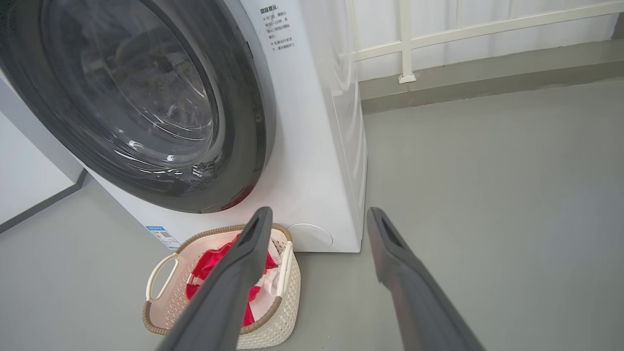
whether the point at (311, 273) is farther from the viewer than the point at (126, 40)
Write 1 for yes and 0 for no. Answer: 1
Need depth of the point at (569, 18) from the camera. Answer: 82.4 cm.
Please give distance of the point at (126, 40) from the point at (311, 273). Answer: 55.3 cm.
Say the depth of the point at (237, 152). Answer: 36.6 cm.
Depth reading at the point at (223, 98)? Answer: 31.4 cm.
